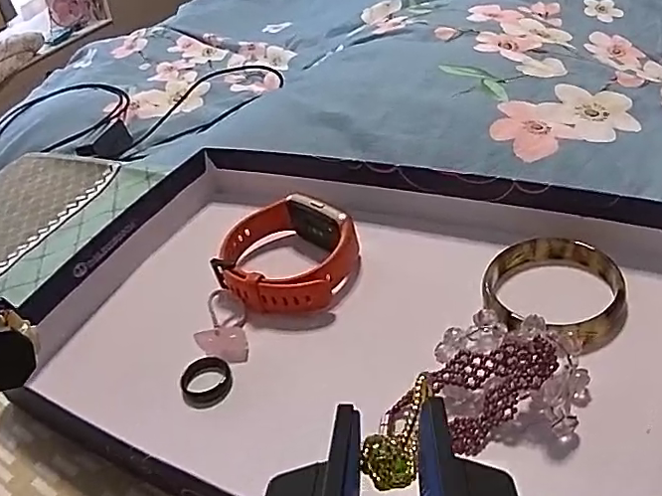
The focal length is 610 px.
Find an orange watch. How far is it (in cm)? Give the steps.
Position in the image: (328, 228)
Endpoints: (249, 310), (325, 204)
Size in pixels = √((325 - 249)² + (310 - 204)²) = 130 px
Actual size ≈ 6.3 cm
Distance = focal length · actual size / size in pixels = 610 · 6.3 / 130 = 29.6 cm
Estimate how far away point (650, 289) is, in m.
0.253
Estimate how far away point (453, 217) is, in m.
0.302
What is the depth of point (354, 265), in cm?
29.2
